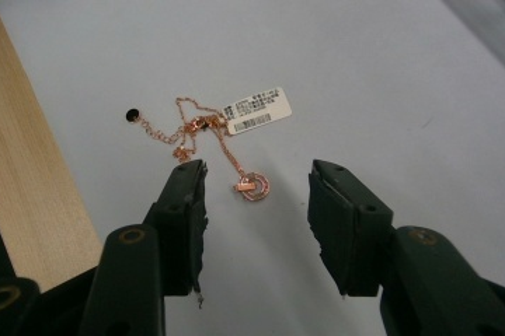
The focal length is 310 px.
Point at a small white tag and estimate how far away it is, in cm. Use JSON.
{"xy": [264, 108], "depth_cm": 14.2}
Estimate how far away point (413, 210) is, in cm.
12.8
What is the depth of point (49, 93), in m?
0.154
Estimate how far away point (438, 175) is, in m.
0.129
